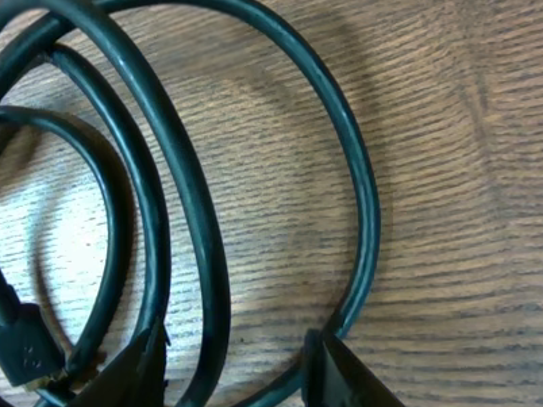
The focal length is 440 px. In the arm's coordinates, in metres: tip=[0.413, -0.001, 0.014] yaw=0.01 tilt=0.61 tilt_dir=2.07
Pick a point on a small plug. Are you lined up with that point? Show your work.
Small plug: at (22, 342)
Spot straight below the gripper: (269, 325)
Offset right in the image ≈ -0.065 m
Offset up in the image ≈ -0.005 m
Image right, in the arm's axes = (cos(yaw), sin(yaw)) = (cos(0.01), sin(0.01)) = (1.000, 0.010)
Image up, in the arm's axes = (-sin(yaw), cos(yaw)) = (-0.010, 1.000)
Move = offset right * image right + offset up * image up = -0.065 * (1.000, 0.010) + (-0.005) * (-0.010, 1.000) = (-0.065, -0.006) m
Goal = tip + move = (0.413, -0.001) + (-0.065, -0.006) = (0.348, -0.007) m
Distance to move = sqrt((-0.065)^2 + (-0.006)^2) = 0.065 m
Lined up (within 0.02 m)? 0.065 >= 0.02, so no
